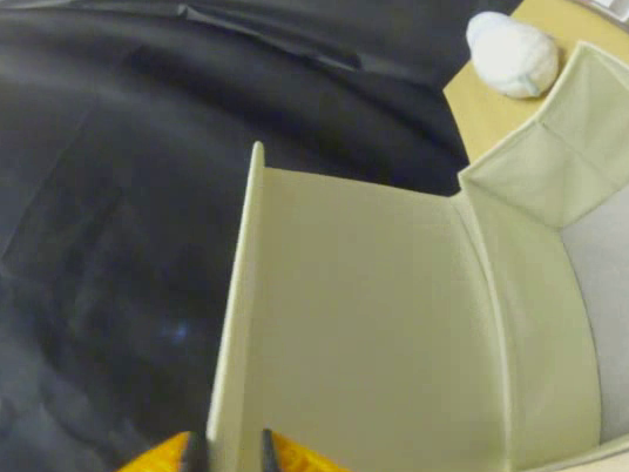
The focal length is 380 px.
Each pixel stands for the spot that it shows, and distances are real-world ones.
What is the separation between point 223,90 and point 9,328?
1.710 ft

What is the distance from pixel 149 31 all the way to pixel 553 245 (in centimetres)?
74.4

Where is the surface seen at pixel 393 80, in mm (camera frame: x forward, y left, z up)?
(777, -188, 392)

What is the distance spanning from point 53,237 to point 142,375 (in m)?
0.211

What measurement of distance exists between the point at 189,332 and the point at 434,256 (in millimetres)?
281

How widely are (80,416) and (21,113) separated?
18.91 inches

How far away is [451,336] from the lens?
0.692 ft

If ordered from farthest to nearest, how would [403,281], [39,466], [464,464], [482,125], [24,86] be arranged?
[482,125], [24,86], [39,466], [403,281], [464,464]

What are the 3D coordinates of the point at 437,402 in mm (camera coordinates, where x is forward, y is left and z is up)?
(183, -71, -98)

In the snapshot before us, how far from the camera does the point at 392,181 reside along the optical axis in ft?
2.220

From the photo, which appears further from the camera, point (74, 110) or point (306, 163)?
point (306, 163)

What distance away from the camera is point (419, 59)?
737mm

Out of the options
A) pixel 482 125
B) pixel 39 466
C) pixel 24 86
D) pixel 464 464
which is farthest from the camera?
pixel 482 125

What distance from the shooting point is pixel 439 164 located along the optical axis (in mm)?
721

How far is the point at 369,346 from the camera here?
0.193 metres

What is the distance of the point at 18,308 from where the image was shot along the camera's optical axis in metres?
0.327

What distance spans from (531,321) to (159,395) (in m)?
0.358

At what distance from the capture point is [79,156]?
0.421 metres

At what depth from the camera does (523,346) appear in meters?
0.212

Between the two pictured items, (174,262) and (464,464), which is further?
(174,262)

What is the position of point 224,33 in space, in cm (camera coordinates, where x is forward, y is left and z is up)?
(65.9, 15.0, 47.3)

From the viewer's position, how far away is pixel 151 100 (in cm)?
49.8
